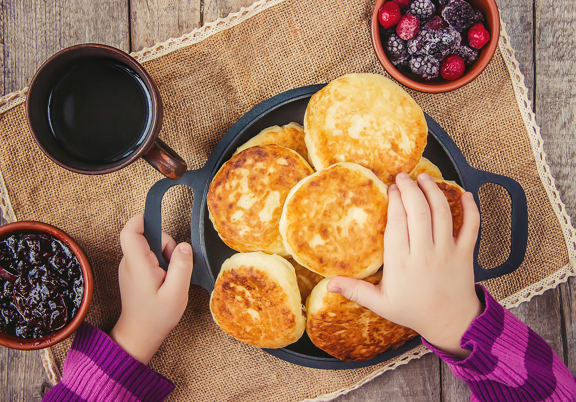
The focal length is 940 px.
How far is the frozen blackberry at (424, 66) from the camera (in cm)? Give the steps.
Opposite edges: (409, 64), (439, 64)
Actual span ≈ 2.2 cm
Span in the image = 439 − 409 = 30 px
Distance from the camera = focal length × actual span / span in the image = 940 × 2.2 / 30 = 68.9 cm
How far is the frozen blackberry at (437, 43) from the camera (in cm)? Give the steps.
Opposite edges: (407, 47), (460, 41)
Actual span ≈ 3.9 cm
Span in the image = √((460 − 407)² + (47 − 41)²) = 53 px
Distance from the camera = focal length × actual span / span in the image = 940 × 3.9 / 53 = 69.2 cm
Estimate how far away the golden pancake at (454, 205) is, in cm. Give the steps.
Opposite edges: (433, 177), (455, 236)
Actual span ≈ 4.4 cm
Span in the image = √((455 − 433)² + (236 − 177)²) = 63 px
Distance from the camera = focal length × actual span / span in the image = 940 × 4.4 / 63 = 65.7 cm
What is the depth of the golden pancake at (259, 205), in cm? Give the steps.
Opposite edges: (273, 143), (239, 251)
Actual span ≈ 8.0 cm
Span in the image = √((273 − 239)² + (251 − 143)²) = 113 px
Distance from the camera = focal length × actual span / span in the image = 940 × 8.0 / 113 = 66.5 cm
